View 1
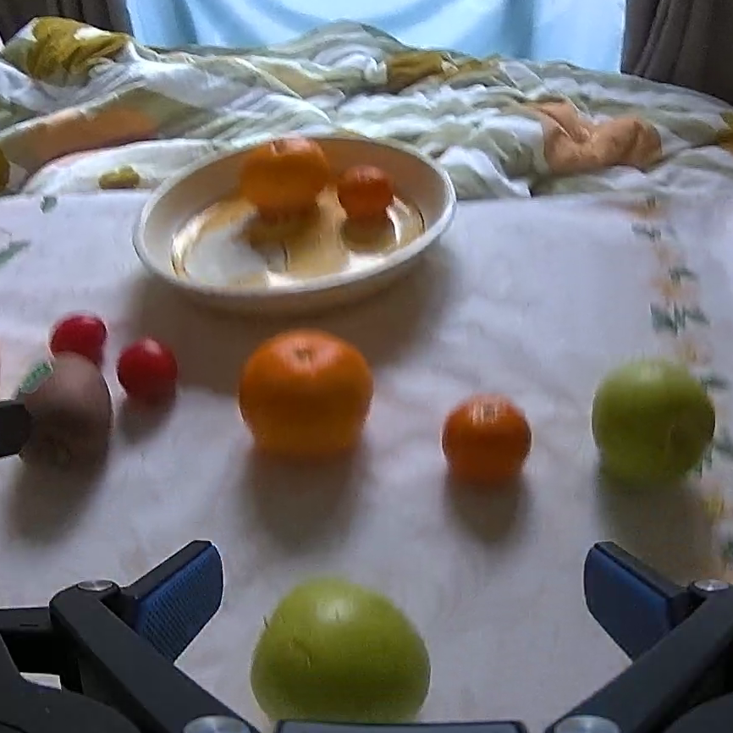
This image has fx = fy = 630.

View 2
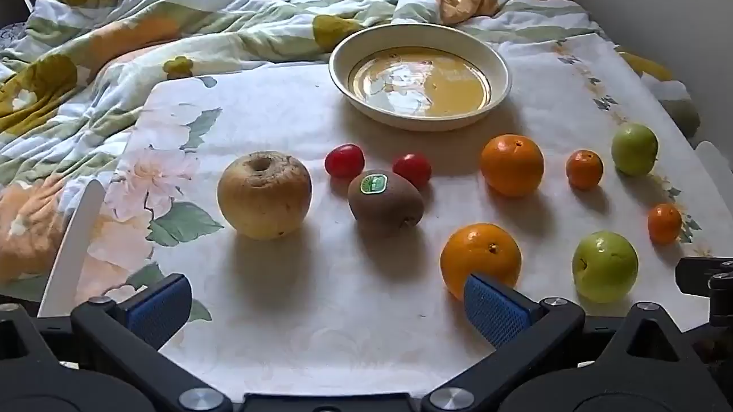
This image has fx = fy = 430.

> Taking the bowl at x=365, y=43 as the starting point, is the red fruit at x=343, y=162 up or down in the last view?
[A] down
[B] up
A
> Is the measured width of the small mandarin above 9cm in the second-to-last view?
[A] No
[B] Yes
A
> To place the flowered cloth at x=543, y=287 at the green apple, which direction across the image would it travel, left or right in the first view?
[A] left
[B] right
B
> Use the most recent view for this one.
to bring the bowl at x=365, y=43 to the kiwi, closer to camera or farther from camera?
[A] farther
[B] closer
B
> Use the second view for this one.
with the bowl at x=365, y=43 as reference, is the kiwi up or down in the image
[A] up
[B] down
B
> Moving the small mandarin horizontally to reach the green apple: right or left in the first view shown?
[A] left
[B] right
B
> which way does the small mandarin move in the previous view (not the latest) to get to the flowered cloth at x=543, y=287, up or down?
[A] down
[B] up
B
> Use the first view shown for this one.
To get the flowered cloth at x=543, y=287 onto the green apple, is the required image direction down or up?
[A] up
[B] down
B
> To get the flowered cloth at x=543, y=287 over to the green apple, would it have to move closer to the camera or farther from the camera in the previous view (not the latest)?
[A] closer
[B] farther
A
